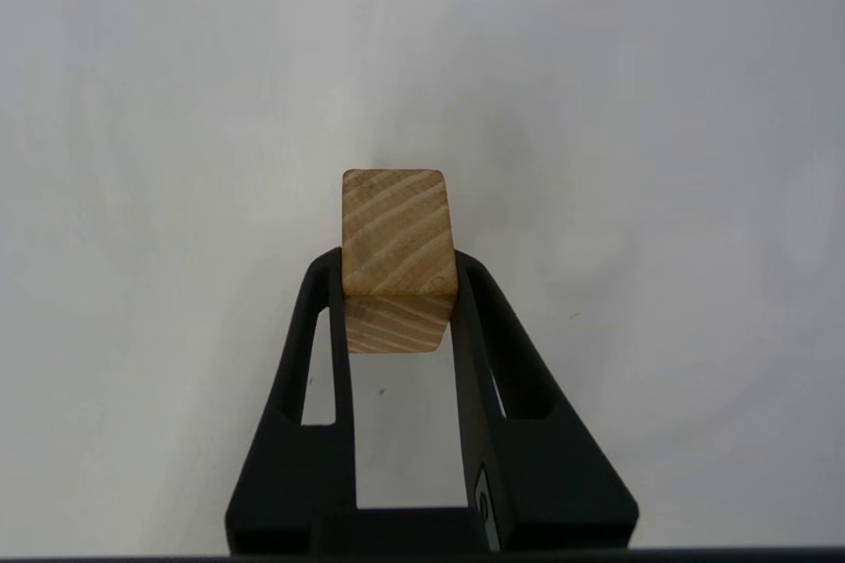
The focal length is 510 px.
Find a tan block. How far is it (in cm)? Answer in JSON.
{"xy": [398, 255], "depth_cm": 11.7}
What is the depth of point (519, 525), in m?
0.07
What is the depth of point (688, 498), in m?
0.18
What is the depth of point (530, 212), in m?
0.16
